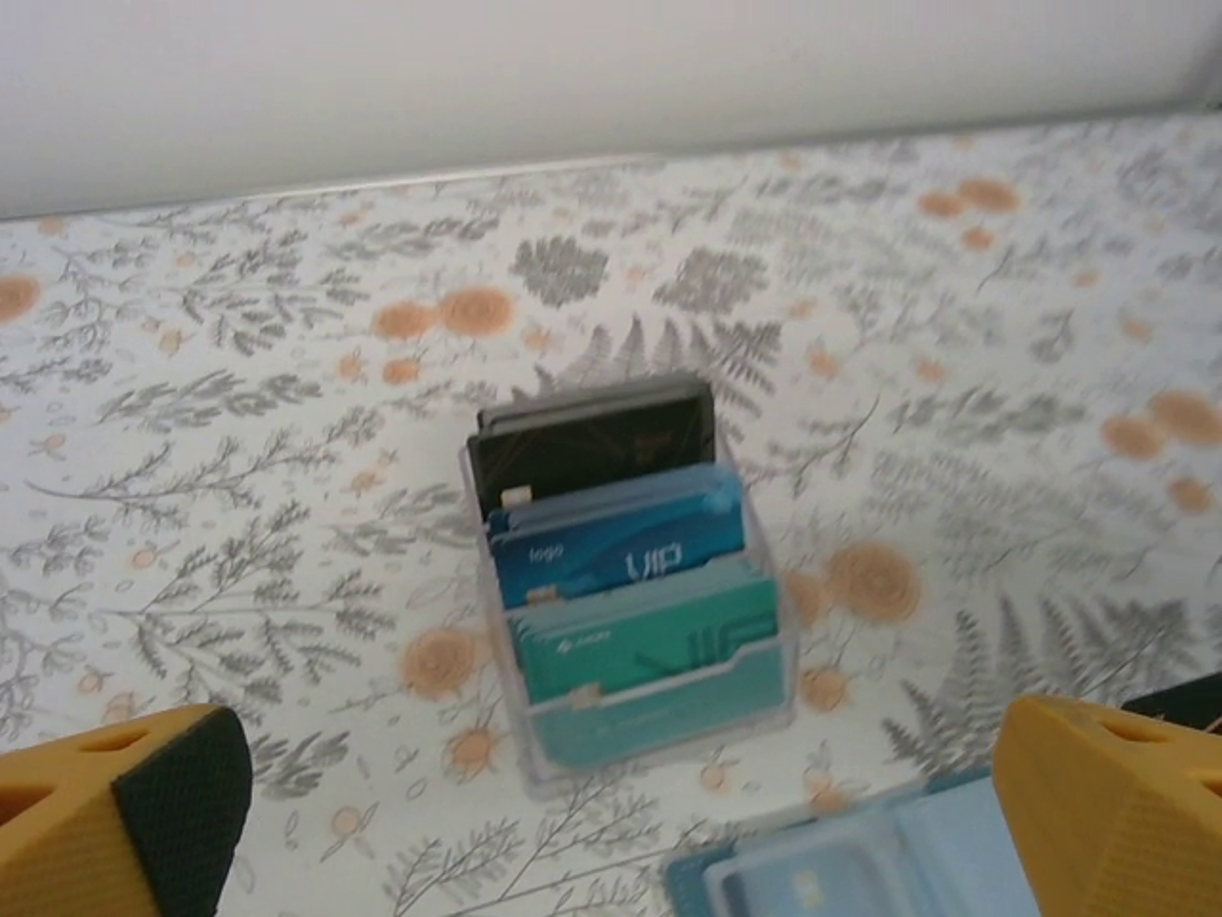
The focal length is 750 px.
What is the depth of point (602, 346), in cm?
41.0
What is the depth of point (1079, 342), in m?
0.43
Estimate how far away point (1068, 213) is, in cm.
50.4
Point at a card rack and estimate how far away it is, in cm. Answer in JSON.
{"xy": [781, 660], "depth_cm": 27.3}
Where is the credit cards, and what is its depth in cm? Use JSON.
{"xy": [619, 553], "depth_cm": 27.5}
